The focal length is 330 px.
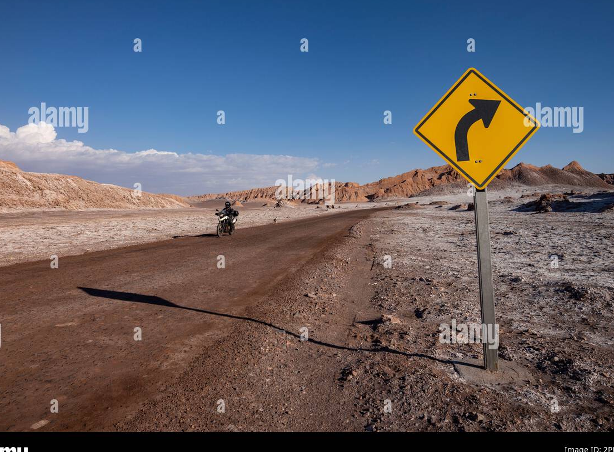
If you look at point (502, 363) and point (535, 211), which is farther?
point (535, 211)

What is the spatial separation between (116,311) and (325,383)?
4.38 metres

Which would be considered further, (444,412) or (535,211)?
(535,211)

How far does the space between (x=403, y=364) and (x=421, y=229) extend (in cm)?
1672

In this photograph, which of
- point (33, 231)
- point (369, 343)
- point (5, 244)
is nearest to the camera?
point (369, 343)

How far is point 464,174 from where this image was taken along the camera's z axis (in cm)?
366

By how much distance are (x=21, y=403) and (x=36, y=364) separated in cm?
97

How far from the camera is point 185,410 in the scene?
3.11 metres

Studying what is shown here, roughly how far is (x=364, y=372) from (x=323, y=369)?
47 cm

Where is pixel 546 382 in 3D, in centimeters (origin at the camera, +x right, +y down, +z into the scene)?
(247, 162, 347)

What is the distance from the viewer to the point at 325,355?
14.2 ft

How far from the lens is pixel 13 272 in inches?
349

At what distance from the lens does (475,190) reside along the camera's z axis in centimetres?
368

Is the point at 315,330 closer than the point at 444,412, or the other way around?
the point at 444,412

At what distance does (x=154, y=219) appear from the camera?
116 ft

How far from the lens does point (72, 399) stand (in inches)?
133

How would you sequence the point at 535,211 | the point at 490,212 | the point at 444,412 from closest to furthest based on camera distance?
the point at 444,412 → the point at 535,211 → the point at 490,212

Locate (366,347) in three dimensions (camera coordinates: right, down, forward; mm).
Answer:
(807, 1647, 4539)

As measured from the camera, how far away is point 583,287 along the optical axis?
6.51 m

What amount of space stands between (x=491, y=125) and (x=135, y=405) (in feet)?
15.6

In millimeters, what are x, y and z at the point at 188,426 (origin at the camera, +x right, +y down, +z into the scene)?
(-1030, 1735, 2900)

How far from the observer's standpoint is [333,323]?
18.0 ft

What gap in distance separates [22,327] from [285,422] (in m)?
4.87
